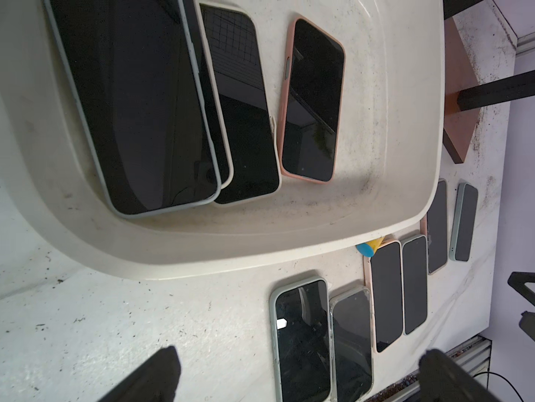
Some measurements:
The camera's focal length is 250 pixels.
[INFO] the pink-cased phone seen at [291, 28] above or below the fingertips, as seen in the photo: above
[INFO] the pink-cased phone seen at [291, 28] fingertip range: 11.1 in
